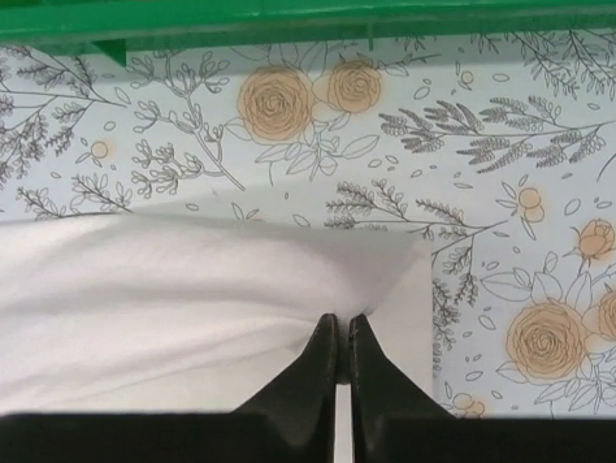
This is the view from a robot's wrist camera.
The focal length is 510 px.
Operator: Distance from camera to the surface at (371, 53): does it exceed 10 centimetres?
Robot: yep
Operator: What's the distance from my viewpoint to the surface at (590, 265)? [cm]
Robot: 24.1 centimetres
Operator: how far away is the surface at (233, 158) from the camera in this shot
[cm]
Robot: 26.9 centimetres
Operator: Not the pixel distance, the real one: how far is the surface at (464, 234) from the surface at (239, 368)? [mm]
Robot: 134 millimetres
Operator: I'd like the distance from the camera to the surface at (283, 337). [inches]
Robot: 10.2 inches
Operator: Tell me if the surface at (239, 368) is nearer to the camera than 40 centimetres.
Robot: yep
